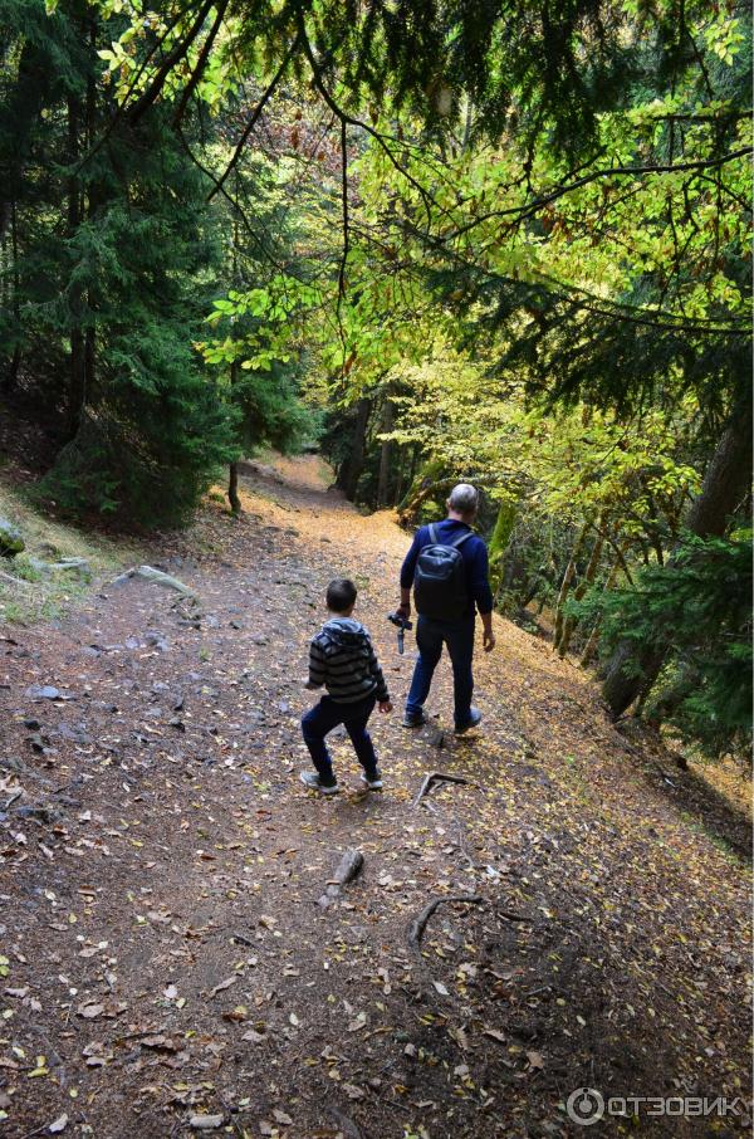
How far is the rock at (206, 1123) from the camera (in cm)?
252.5
